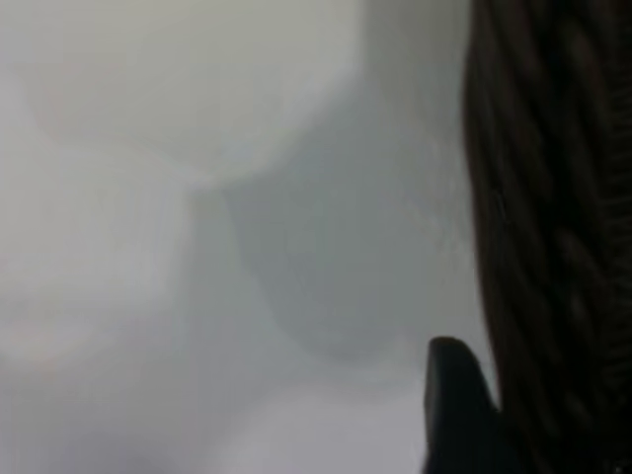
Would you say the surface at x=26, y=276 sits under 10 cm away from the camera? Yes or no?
No.

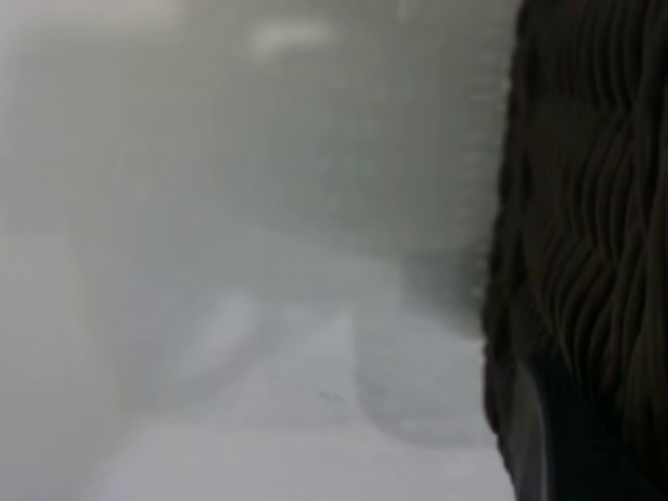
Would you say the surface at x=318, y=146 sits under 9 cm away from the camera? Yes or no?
No.

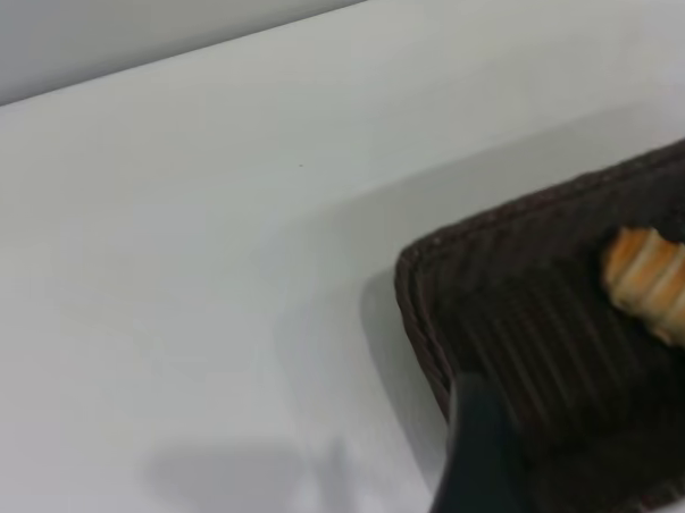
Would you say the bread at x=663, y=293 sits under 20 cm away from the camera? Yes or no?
No.

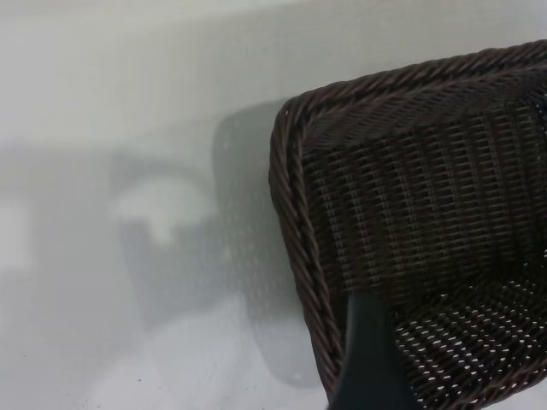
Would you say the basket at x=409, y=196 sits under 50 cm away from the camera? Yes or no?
Yes.

